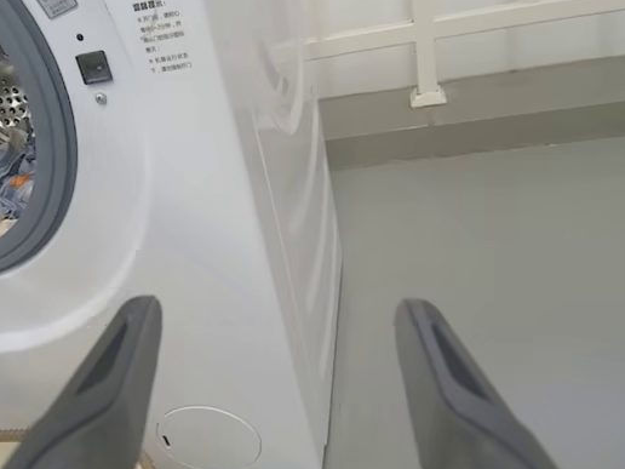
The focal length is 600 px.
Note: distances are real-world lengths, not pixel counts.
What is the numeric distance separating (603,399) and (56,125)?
0.608 meters

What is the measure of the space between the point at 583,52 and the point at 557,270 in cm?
68.5

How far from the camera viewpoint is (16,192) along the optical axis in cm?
54.1

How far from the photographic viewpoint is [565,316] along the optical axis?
776 mm

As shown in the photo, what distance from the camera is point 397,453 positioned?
631 mm

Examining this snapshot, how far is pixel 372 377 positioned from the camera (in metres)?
0.732

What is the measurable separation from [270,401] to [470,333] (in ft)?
1.113

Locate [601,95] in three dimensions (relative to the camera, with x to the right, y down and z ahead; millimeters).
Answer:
(536, -260, 1176)

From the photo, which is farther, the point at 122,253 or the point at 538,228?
the point at 538,228

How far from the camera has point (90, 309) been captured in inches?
20.09

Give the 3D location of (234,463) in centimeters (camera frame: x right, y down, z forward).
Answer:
(-8.2, 23.7, 59.6)

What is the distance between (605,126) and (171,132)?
994mm

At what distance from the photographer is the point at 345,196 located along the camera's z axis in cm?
115.5

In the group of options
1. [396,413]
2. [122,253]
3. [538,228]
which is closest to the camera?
[122,253]

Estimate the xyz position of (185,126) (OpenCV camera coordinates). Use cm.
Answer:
(-8.8, -7.4, 40.5)

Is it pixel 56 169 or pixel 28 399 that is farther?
pixel 28 399

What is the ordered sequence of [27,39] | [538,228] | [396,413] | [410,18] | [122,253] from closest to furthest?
[27,39] → [122,253] → [396,413] → [538,228] → [410,18]

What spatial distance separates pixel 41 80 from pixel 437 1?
0.991m

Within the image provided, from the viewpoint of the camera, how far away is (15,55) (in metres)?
0.403

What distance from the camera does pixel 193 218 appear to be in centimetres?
44.4

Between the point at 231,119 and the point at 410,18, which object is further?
the point at 410,18

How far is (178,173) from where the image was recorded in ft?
1.393

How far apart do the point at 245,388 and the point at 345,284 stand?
0.395 m
